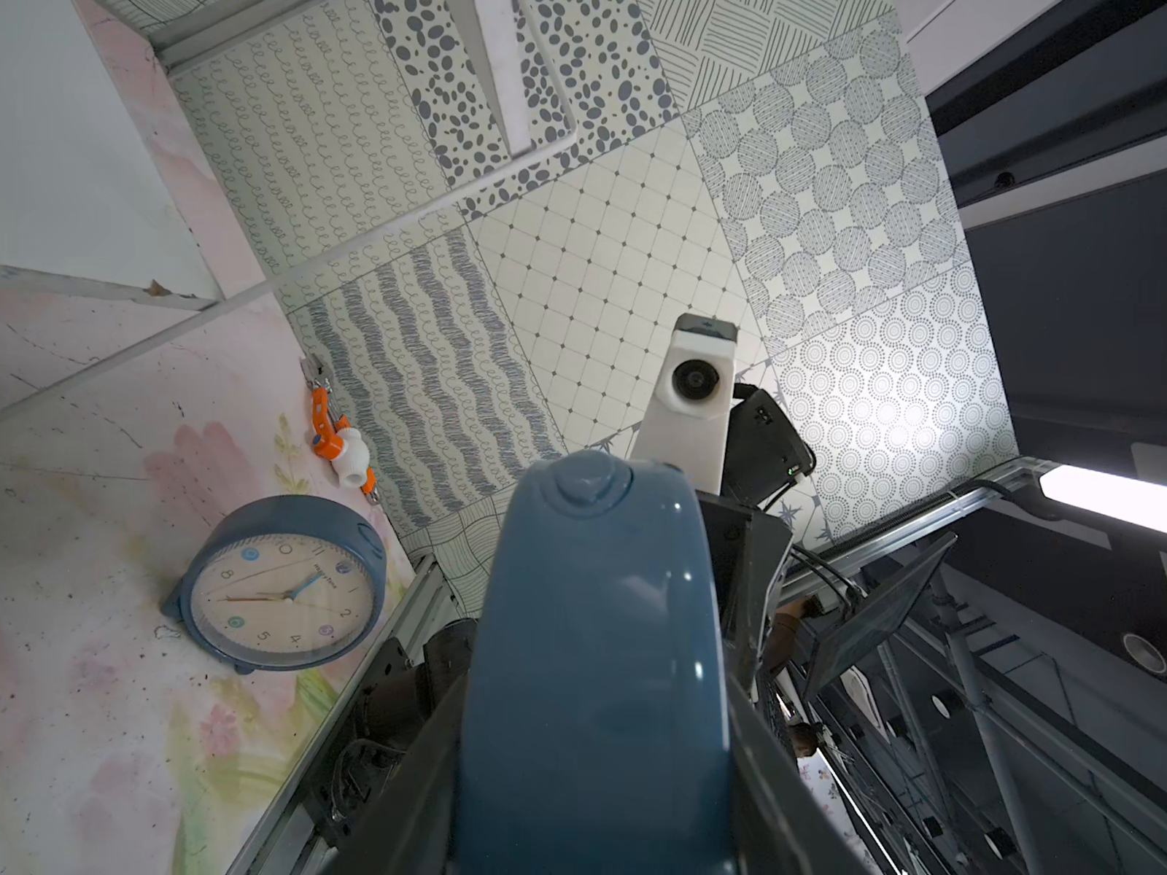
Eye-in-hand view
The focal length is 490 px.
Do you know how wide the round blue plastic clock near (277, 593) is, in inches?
4.9in.

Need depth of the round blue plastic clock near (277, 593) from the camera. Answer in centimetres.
34.7cm.

